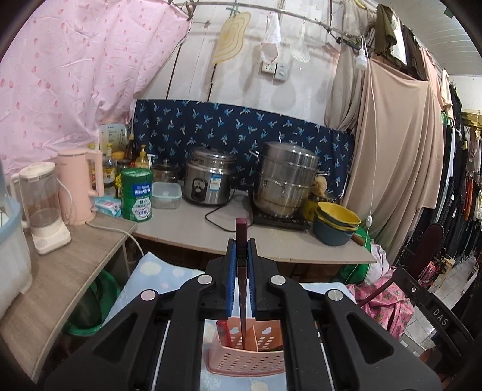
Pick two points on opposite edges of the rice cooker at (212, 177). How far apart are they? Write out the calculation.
Real size ≈ 21.7 cm
Edges: (185, 174), (230, 180)
Size in pixels = √((230 - 185)² + (180 - 174)²) = 45 px
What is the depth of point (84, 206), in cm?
45.0
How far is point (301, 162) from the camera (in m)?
0.731
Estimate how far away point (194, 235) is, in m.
0.641
